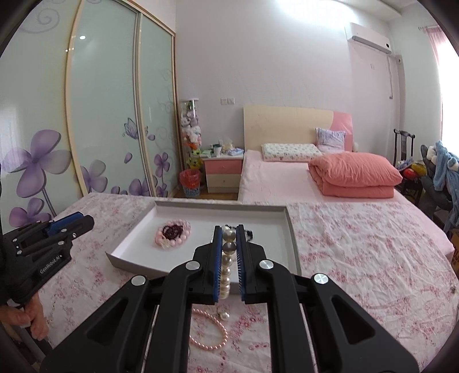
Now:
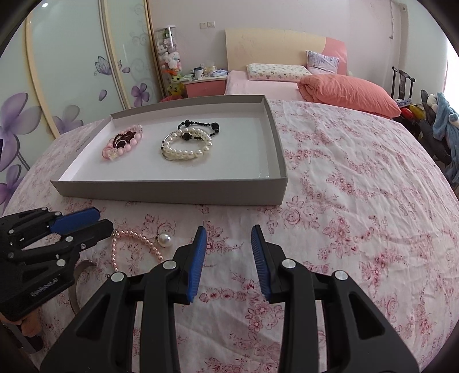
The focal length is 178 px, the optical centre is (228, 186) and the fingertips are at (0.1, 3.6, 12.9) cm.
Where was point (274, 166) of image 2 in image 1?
[292, 269]
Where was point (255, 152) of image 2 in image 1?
[279, 257]
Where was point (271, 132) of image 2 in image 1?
[290, 240]
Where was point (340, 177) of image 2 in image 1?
[337, 271]
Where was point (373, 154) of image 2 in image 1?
[366, 246]
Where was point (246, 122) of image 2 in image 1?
[271, 229]
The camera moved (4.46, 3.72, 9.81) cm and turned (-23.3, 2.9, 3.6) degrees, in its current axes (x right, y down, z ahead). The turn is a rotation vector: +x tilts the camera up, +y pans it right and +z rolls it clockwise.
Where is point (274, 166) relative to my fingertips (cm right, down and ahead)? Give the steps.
Match in image 1: (292, 269)
Lens distortion: too large to triangulate
Estimated depth: about 18.3 cm
Right of the camera = (x - centre x) * depth / focal length = (274 - 228) * 18.3 / 178 = 4.7 cm
Down from the camera = (y - centre y) * depth / focal length = (166 - 186) * 18.3 / 178 = -2.1 cm
From the fingertips = (right, down, depth) - fingertips = (4.7, -2.1, 18.3) - (0.1, 3.6, 12.9) = (4.6, -5.7, 5.4) cm
Between the fingers? no
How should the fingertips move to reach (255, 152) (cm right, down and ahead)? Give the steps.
Match in image 1: (279, 257)
Lens distortion: too large to triangulate
Estimated depth: about 21.2 cm
Right of the camera = (x - centre x) * depth / focal length = (255 - 228) * 21.2 / 178 = 3.2 cm
Down from the camera = (y - centre y) * depth / focal length = (152 - 186) * 21.2 / 178 = -4.0 cm
From the fingertips = (right, down, depth) - fingertips = (3.2, -4.0, 21.2) - (0.1, 3.6, 12.9) = (3.1, -7.6, 8.3) cm
Between the fingers? no
